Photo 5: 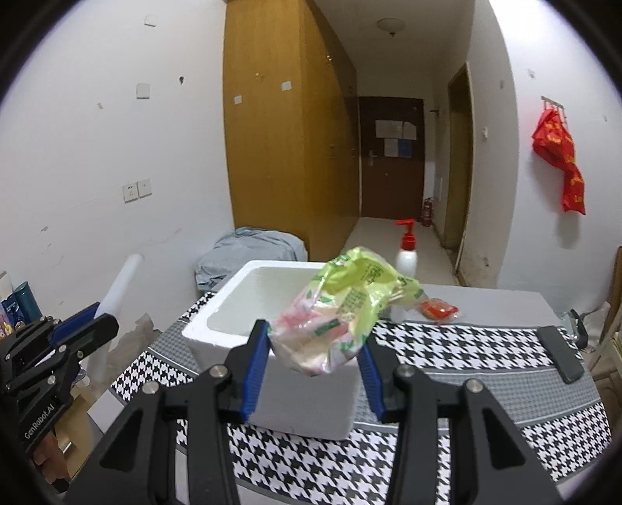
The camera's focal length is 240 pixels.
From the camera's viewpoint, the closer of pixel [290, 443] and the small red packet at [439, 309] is pixel [290, 443].
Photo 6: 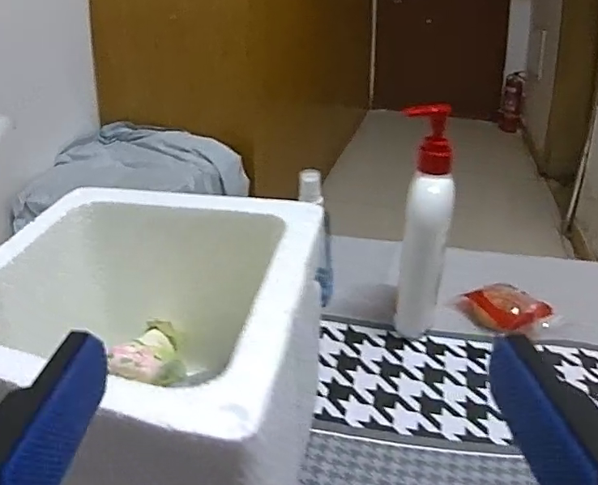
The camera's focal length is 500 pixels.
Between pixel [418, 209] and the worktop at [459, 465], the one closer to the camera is the worktop at [459, 465].
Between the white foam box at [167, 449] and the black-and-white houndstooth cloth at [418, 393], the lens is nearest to the white foam box.
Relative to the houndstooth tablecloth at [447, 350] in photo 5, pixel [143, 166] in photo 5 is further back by 53 cm.
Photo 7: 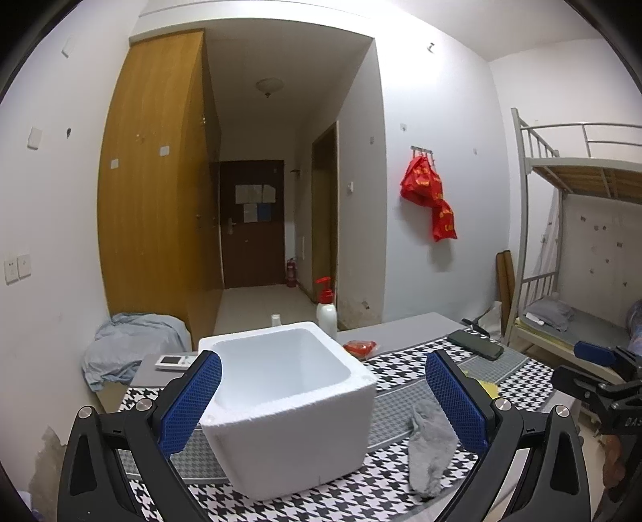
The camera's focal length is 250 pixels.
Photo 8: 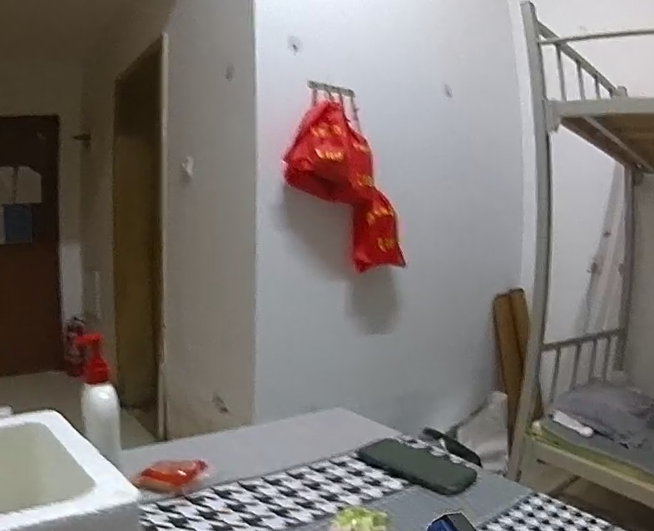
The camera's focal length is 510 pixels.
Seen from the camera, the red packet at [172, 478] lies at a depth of 54 cm.
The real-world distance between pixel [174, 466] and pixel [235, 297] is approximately 119 cm.
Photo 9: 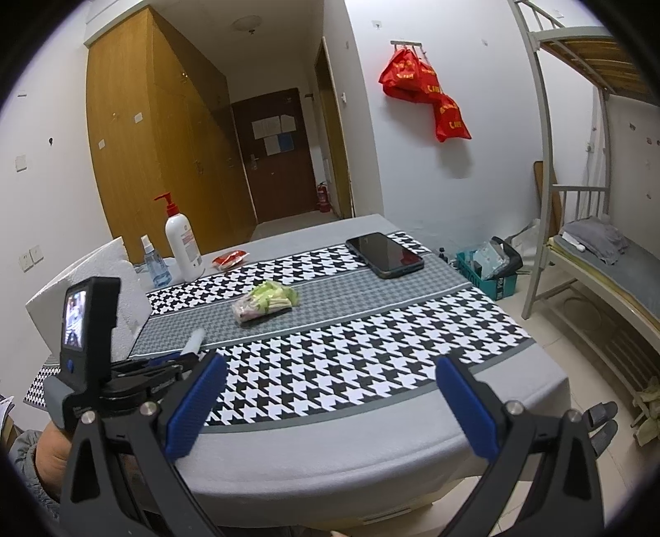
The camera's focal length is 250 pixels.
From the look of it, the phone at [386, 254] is 41 cm from the camera.
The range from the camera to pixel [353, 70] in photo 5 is 264 cm.
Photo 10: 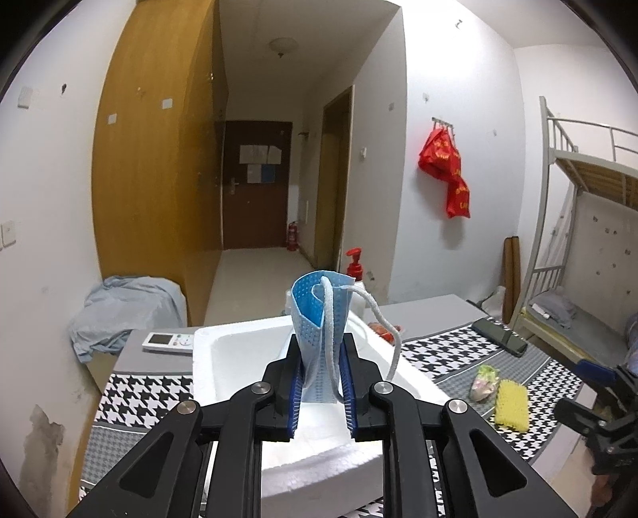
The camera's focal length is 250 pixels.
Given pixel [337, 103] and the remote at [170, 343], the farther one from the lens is pixel [337, 103].
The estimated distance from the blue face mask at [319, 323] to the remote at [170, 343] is 44 cm.
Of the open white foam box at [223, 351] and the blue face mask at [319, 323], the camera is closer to the blue face mask.
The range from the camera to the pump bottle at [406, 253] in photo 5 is 39 cm.
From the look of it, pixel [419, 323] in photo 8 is 213 cm from the camera.
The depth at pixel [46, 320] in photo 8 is 353 cm.
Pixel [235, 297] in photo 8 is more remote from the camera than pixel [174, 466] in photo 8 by 118 cm.
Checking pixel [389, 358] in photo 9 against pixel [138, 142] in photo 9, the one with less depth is pixel [389, 358] in photo 9.
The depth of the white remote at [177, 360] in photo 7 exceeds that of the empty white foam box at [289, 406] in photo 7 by 29 cm.
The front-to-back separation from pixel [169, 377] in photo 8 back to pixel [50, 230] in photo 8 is 127 cm.
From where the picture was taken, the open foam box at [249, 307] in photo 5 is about 32 cm away.
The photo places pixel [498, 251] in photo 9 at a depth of 136 cm.
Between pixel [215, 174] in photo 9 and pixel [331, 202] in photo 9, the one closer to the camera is pixel [215, 174] in photo 9.
